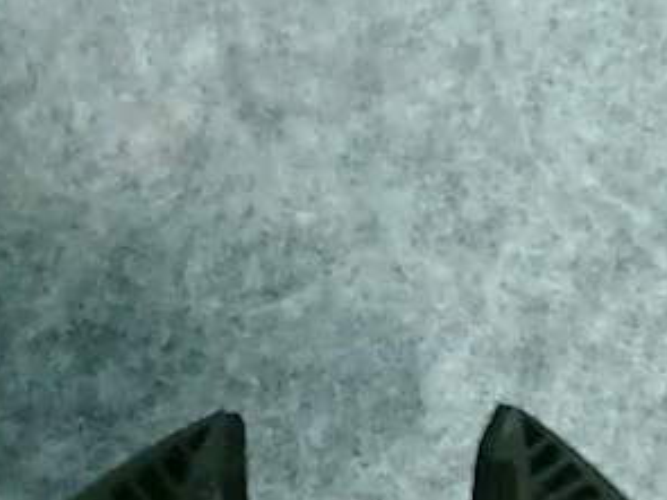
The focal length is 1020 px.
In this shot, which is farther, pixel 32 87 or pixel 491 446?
pixel 32 87

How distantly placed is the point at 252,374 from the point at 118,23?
5.1cm

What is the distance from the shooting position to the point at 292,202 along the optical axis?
0.140 metres

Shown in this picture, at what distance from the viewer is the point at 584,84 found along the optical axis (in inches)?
5.89

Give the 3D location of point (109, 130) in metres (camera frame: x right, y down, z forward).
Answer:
(-0.030, -0.016, 0.137)

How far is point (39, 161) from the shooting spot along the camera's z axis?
0.135 metres

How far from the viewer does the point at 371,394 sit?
0.140 m

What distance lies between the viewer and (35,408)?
0.431ft

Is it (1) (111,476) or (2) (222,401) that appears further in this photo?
(2) (222,401)

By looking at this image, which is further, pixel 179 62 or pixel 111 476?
pixel 179 62

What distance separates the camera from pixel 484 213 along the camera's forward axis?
0.145 meters

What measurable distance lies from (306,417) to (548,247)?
42 millimetres

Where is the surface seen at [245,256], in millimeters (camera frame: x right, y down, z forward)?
(-12, 1, 138)

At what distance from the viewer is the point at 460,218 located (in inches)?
5.69

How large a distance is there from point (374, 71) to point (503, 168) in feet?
0.076

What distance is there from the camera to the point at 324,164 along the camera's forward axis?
0.142m

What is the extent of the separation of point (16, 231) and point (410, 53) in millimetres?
60

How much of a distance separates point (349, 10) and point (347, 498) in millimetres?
68

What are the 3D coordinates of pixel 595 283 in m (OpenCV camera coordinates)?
(0.038, 0.005, 0.147)

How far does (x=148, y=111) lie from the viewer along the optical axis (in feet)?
0.452

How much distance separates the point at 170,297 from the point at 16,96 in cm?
3.4
